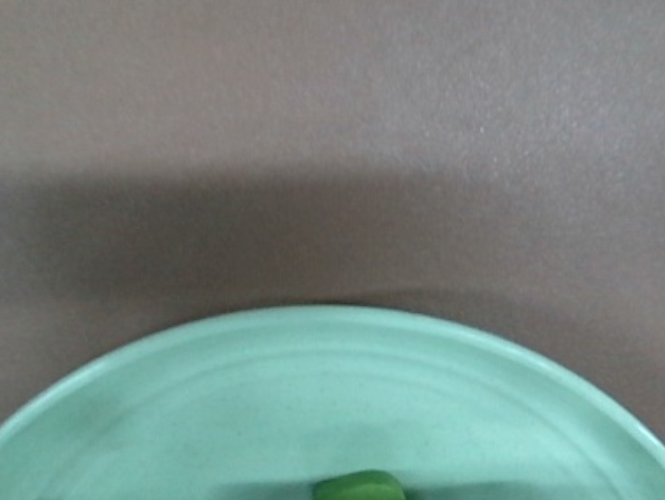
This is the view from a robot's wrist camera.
Input: Give an estimate of the distance between the point at (639, 312) and the point at (537, 55). I need it in inches.
Output: 2.6
Input: Give the depth of the point at (639, 312) relative to the camera. I need it in inches.
Output: 6.2
Input: Range to the point at (537, 55) (inches)?
Output: 6.0
Input: depth from camera for the point at (203, 136)
I need it in inches.
Output: 6.3
Input: Please give distance of the point at (266, 397) from the point at (74, 428). I need it in inches.
Output: 1.7
Input: Estimate how far from the lens the point at (74, 428) is. I need it in inches.
Output: 6.0
